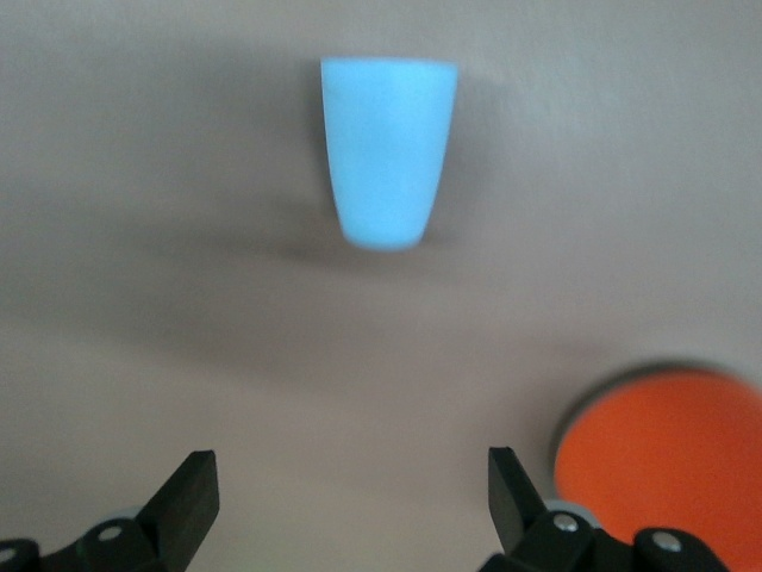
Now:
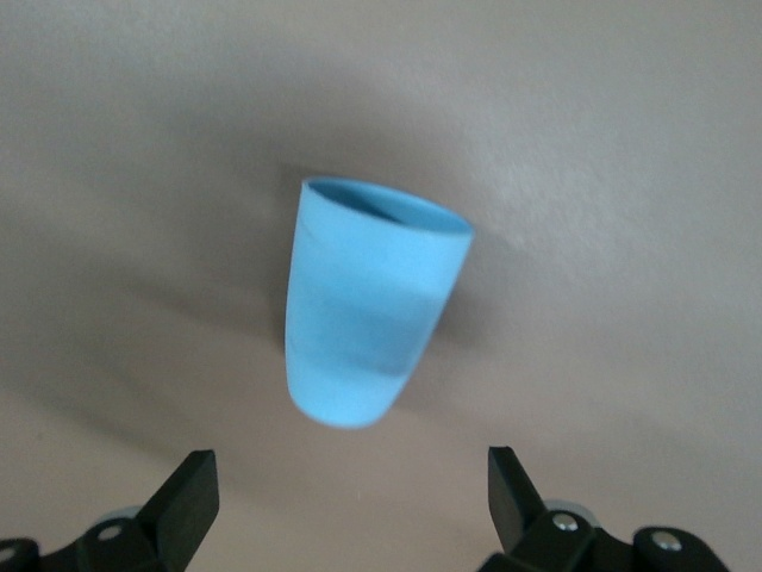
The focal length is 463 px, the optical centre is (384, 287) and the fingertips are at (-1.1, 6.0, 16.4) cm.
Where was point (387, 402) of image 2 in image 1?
[421, 222]
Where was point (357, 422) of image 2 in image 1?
[400, 241]
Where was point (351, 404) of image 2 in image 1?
[396, 223]
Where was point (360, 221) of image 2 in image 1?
[365, 65]
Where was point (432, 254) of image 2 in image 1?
[427, 83]
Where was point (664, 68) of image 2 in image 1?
out of view
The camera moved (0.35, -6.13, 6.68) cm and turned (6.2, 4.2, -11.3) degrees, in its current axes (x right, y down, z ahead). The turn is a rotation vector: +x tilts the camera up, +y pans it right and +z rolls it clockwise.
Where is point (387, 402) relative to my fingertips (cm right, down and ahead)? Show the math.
Match in image 1: (421, 222)
Lens distortion: small
Without the rotation = (421, 222) rotated by (-6.2, -4.2, 11.3) degrees = (394, 277)
Disparity in y = 277 − 402 = -125 px
Pixels from centre = 277 − 287 = -10 px
Depth = (focal length × move down − pixels from centre × move ahead) / disparity = (463 × (-6.13) − (-10) × 6.68) / (-125) = (-2838.19 − (-66.8)) / (-125) = -2771.39 / (-125) = 22.2 cm
Right of the camera = (x − centre x) × depth / focal length = (387 − 384) × 22.2 / 463 = 0.1 cm
Down from the camera = (y − centre y) × depth / focal length = (402 − 287) × 22.2 / 463 = 5.5 cm
Offset = (right, down, depth) − fingertips = (0.1, 5.5, 22.2) − (-1.1, 6.0, 16.4) = (1.2, -0.5, 5.8) cm
Between the fingers? no
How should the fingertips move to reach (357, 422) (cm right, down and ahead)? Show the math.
Match in image 1: (400, 241)
Lens distortion: small
Without the rotation = (400, 241) rotated by (-6.2, -4.2, 11.3) degrees = (370, 292)
Disparity in y = 292 − 422 = -130 px
Pixels from centre = 292 − 287 = 5 px
Depth = (focal length × move down − pixels from centre × move ahead) / disparity = (463 × (-6.13) − 5 × 6.68) / (-130) = (-2838.19 − 33.4) / (-130) = -2871.59 / (-130) = 22.1 cm
Right of the camera = (x − centre x) × depth / focal length = (357 − 384) × 22.1 / 463 = -1.3 cm
Down from the camera = (y − centre y) × depth / focal length = (422 − 287) × 22.1 / 463 = 6.4 cm
Offset = (right, down, depth) − fingertips = (-1.3, 6.4, 22.1) − (-1.1, 6.0, 16.4) = (-0.2, 0.4, 5.7) cm
Between the fingers? no
